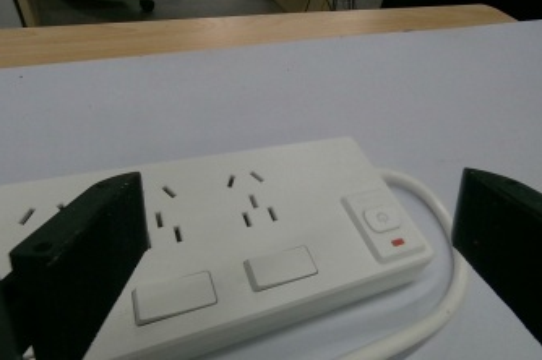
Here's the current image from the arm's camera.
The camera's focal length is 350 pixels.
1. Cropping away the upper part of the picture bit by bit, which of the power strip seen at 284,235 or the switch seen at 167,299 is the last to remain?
The switch.
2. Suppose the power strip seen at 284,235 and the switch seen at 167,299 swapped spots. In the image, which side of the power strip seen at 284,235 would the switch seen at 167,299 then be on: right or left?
Right.
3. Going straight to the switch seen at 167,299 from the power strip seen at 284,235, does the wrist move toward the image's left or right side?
Left.
